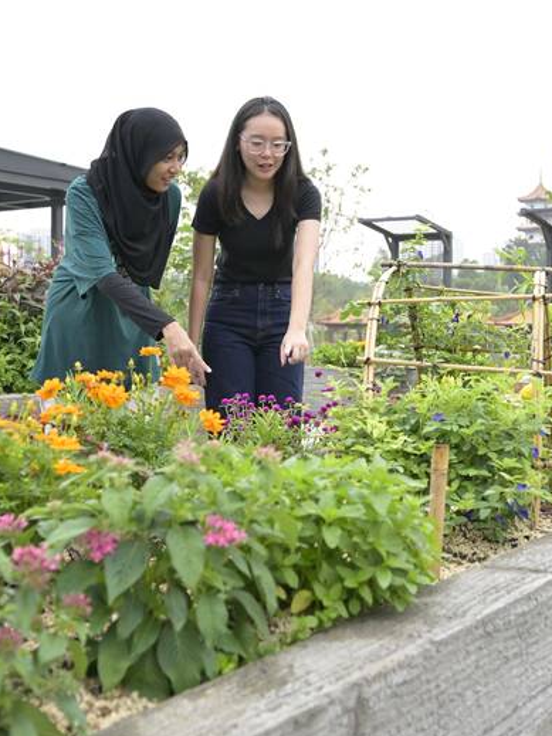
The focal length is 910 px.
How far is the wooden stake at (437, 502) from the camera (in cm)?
202.3
